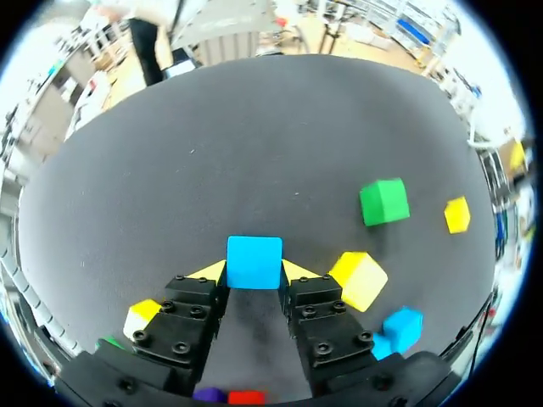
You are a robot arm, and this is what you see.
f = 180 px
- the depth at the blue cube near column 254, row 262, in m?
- 0.09 m
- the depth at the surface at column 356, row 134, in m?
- 0.15 m
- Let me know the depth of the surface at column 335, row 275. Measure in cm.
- 11 cm
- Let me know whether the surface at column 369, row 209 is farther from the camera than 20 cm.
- no
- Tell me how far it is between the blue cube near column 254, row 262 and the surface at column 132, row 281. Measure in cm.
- 12 cm
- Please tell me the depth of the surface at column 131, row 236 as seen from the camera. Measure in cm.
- 12 cm
